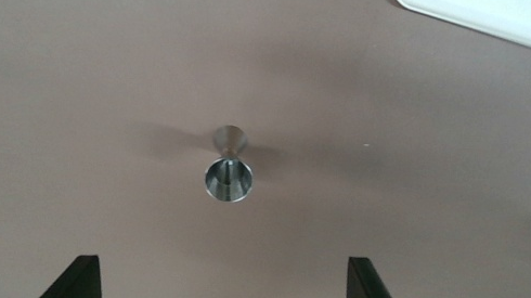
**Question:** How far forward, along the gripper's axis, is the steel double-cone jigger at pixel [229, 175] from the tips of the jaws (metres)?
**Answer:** 0.25

